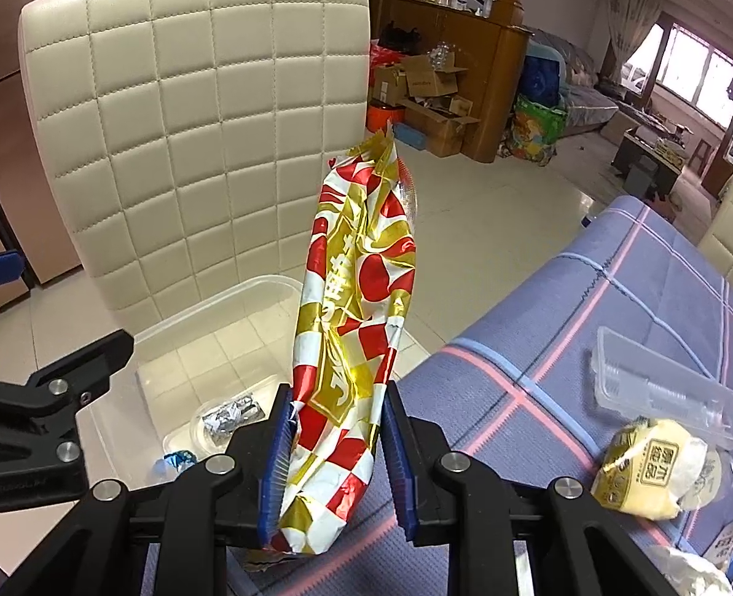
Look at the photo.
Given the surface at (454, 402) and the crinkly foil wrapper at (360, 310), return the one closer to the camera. crinkly foil wrapper at (360, 310)
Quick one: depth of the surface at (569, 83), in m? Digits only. 3.291
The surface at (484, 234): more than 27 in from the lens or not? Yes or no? Yes
